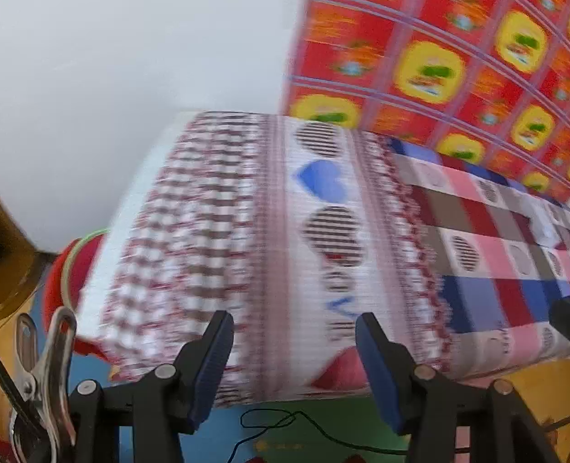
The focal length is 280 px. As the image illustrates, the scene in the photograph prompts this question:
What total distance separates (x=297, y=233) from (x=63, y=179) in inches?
26.96

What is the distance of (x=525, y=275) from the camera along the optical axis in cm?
32.8

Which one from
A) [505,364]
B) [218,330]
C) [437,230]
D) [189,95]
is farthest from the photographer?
[189,95]

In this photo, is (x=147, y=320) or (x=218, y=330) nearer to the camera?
(x=218, y=330)

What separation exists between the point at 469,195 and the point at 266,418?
886 mm

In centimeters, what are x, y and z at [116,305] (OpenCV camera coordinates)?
(-16.5, 7.0, 23.2)

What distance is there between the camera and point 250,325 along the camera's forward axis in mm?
241

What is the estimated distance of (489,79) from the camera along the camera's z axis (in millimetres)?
337

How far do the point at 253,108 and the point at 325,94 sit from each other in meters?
0.124

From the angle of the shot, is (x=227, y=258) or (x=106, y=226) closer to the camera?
(x=227, y=258)

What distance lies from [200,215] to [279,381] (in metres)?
0.195

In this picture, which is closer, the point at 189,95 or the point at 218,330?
the point at 218,330

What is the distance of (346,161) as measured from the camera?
40.6cm

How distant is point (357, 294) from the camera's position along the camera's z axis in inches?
10.85

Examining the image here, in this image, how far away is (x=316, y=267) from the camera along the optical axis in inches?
11.39

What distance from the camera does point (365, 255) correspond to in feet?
1.005

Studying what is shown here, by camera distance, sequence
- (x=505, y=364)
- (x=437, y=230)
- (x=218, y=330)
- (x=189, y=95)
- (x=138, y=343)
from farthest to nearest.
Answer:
1. (x=189, y=95)
2. (x=437, y=230)
3. (x=505, y=364)
4. (x=138, y=343)
5. (x=218, y=330)

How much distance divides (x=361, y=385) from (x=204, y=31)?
1.634 feet

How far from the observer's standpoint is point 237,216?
1.030ft

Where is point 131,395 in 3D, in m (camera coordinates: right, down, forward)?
(-0.047, 0.049, 0.065)

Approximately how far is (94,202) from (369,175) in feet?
2.308

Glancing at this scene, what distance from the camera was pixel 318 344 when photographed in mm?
238

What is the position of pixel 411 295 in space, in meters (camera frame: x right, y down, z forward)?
(0.140, 0.070, 0.281)
